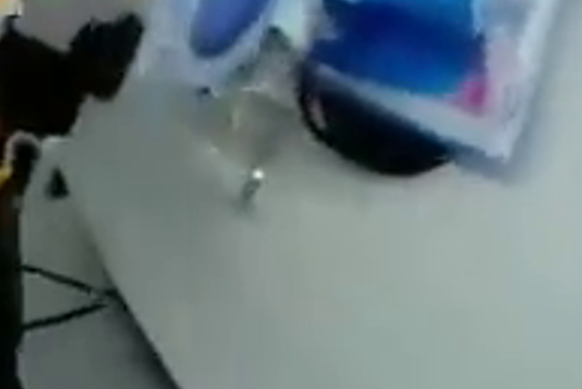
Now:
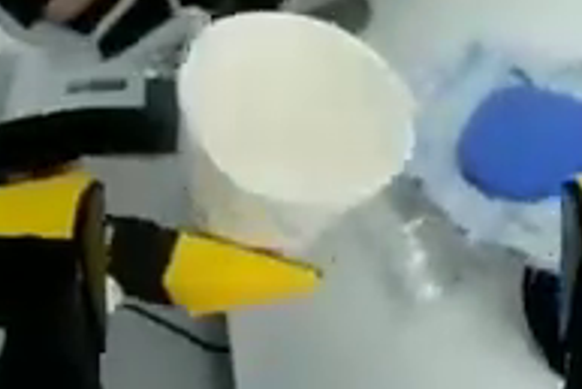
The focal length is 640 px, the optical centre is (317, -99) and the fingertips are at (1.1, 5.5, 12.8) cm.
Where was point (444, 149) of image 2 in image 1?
[184, 49]
